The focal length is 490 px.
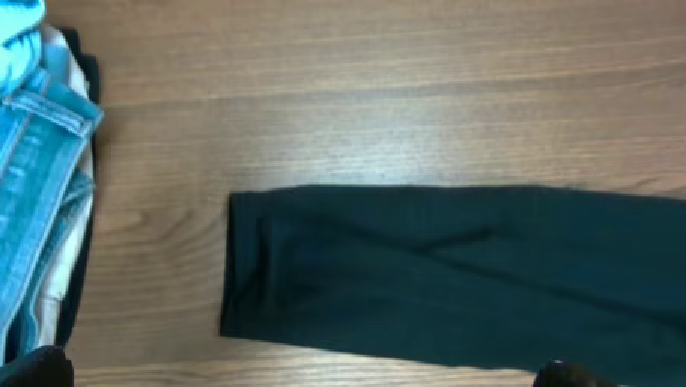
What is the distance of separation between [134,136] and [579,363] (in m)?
0.42

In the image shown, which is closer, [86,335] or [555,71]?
[86,335]

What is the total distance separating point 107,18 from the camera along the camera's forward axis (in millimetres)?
394

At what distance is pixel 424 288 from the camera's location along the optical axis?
41.1cm

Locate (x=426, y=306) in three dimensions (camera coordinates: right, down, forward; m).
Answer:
(0.068, 0.094, 0.410)

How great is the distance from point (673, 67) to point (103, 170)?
0.51m

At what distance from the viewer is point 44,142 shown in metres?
0.27

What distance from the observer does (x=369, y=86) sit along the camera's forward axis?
1.377 feet

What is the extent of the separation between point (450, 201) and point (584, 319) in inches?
6.00

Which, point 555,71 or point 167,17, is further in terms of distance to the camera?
point 555,71

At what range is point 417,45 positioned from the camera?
1.405 feet

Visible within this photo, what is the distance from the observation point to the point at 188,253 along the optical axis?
0.39 m

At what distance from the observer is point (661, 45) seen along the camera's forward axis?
1.507 ft

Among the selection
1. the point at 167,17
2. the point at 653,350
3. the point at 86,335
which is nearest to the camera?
the point at 86,335

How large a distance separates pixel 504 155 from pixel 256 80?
22.1 cm

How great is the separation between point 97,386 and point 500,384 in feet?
1.08

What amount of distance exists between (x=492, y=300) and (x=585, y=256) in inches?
3.57

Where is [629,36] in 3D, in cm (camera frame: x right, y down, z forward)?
(25.5, -13.9, 45.6)

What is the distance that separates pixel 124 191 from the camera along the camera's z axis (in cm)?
38.5

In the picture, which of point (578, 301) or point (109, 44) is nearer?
point (109, 44)

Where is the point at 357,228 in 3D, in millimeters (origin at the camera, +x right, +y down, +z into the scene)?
(11, 29, 408)

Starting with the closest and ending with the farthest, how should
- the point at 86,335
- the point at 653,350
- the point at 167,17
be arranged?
the point at 86,335 < the point at 167,17 < the point at 653,350

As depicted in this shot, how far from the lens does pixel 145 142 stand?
39.0cm
